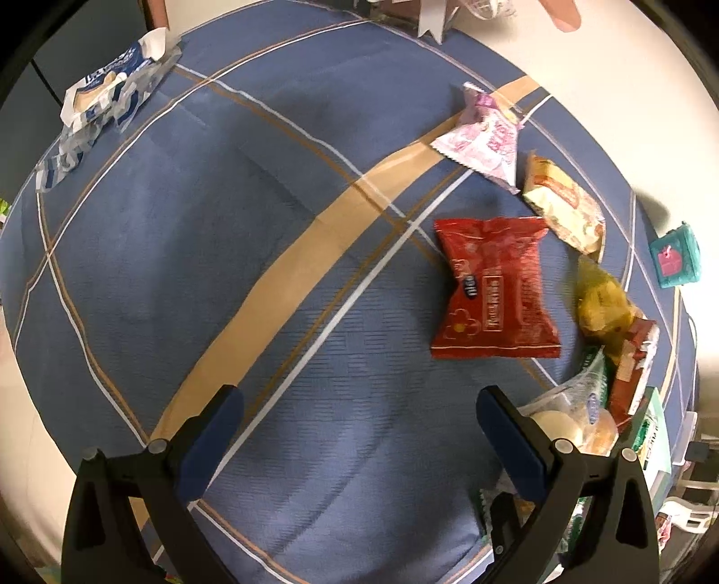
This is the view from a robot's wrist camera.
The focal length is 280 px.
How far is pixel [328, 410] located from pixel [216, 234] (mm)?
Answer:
117
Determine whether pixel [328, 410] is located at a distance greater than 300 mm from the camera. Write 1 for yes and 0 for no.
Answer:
0
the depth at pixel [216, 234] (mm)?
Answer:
141
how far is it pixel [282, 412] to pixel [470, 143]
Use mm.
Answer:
198
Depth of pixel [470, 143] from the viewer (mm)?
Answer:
147
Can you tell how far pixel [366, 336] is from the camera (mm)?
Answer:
144
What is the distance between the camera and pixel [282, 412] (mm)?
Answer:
132
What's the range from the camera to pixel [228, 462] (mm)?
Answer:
123
